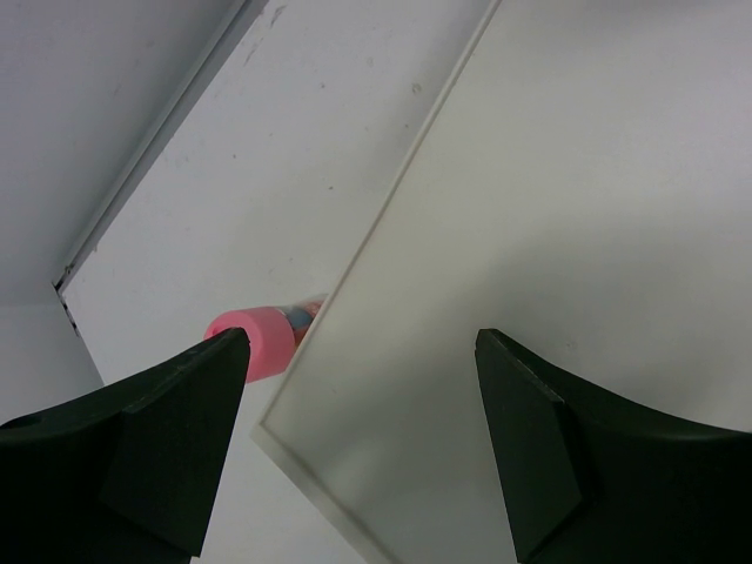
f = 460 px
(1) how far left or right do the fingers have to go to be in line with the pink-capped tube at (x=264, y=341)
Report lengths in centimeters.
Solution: About 5.6 centimeters to the left, I think.
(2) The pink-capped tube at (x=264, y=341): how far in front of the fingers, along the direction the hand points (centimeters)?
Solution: 5.3 centimeters or so.
